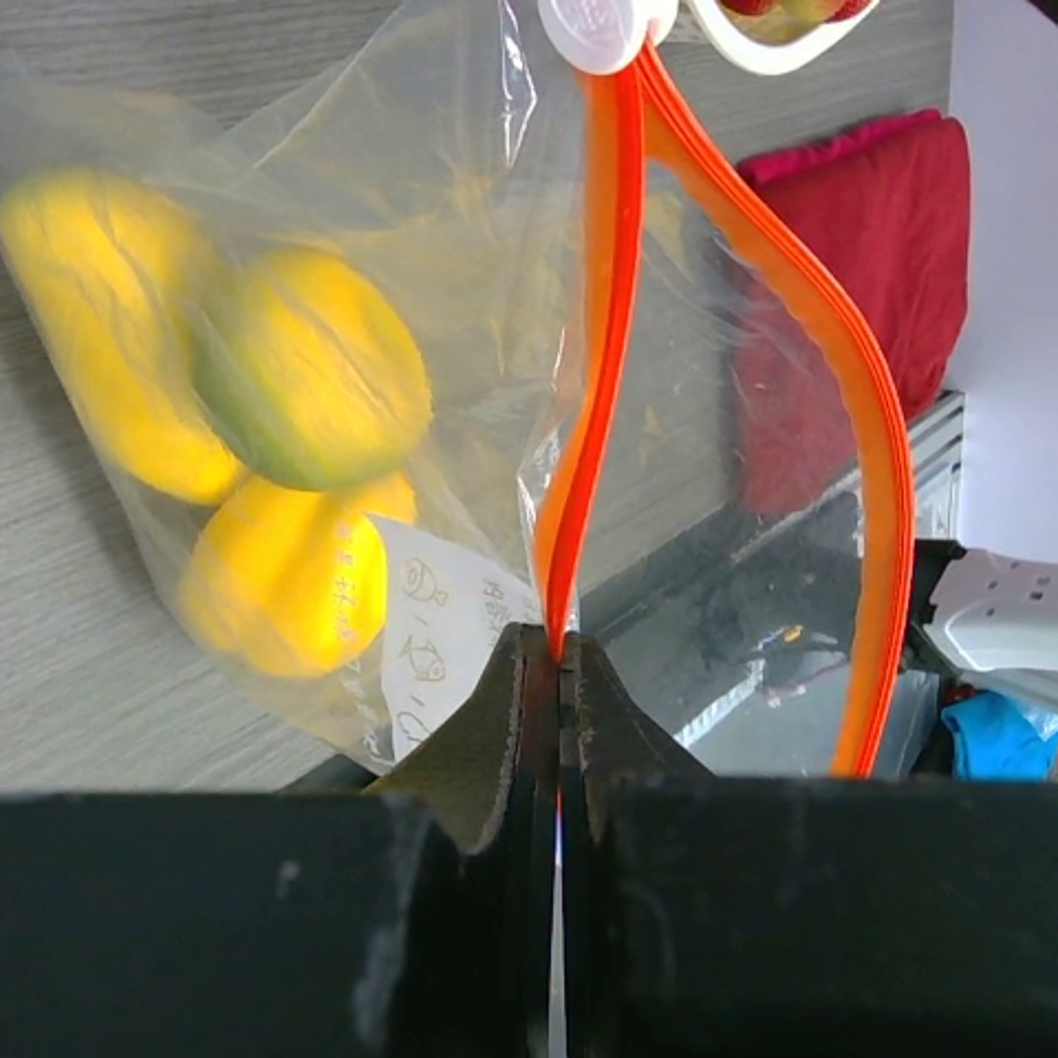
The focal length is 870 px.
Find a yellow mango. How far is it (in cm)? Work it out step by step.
Location: (102, 254)
Endpoints: (71, 170), (220, 497)
Size in pixels = sqrt((220 - 71)^2 + (497 - 170)^2) = 359 px
Physical size ≈ 11.3 cm
Distance from the camera = focal length * physical size / size in pixels = 870 * 11.3 / 359 = 27.4 cm
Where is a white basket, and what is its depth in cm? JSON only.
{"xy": [739, 54], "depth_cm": 36.6}
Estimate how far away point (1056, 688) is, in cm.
83.9
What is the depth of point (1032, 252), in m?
0.725
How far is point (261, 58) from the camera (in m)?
0.316
